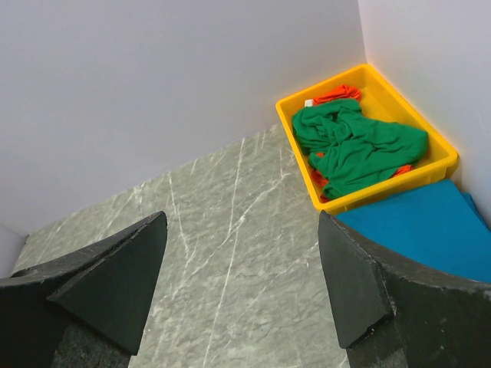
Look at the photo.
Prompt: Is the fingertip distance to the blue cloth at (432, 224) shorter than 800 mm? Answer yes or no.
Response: Yes

